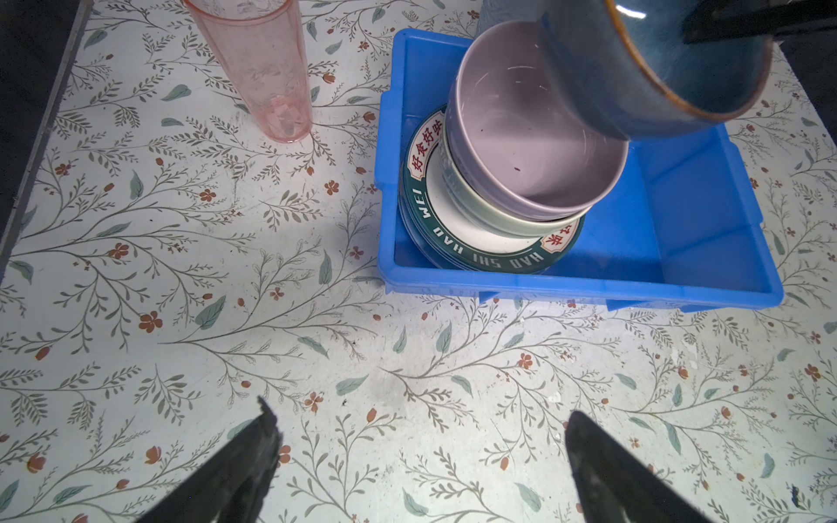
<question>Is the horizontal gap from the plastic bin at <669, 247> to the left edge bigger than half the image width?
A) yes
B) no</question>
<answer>A</answer>
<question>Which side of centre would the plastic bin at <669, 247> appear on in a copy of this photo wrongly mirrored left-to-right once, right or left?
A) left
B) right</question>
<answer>A</answer>
